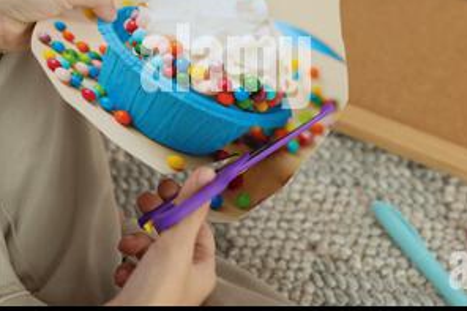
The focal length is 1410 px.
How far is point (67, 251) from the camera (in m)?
0.91
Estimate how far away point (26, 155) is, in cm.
91.5
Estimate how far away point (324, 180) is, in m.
1.12
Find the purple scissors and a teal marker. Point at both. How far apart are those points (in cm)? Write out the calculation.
Purple scissors: pixel (221, 180), depth ≈ 81.2 cm
Teal marker: pixel (418, 253), depth ≈ 106.2 cm
Difference across the image ≈ 16.5 cm
Depth difference = 106.2 − 81.2 = 25.0 cm
Straight-line distance = √(difference across the image² + depth difference²) = √(16.5² + 25.0²) = 30.0 cm
